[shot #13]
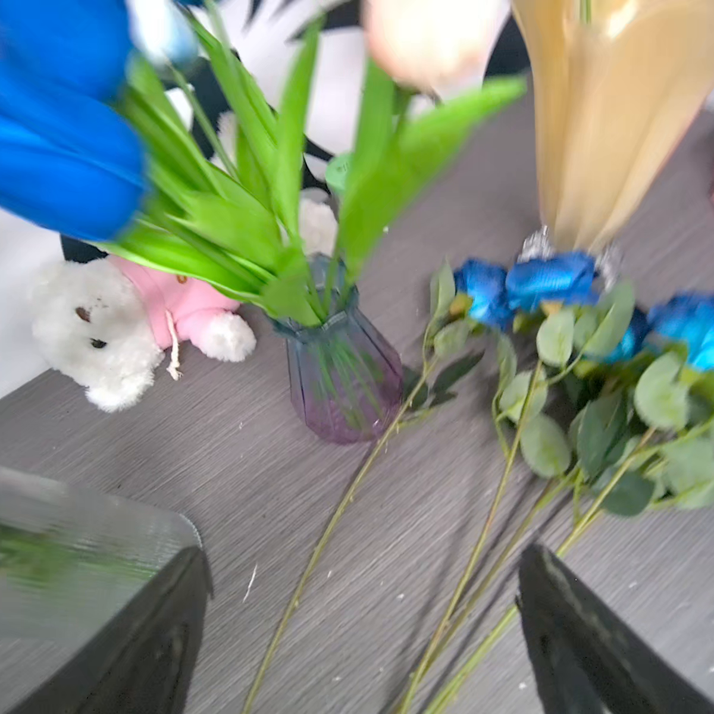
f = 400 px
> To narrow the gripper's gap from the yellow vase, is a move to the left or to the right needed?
right
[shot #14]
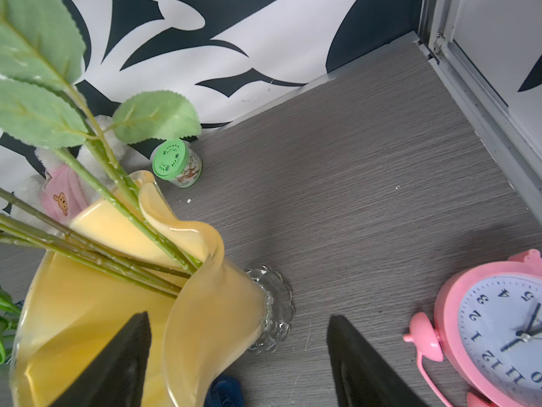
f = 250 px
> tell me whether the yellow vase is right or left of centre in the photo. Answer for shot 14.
left
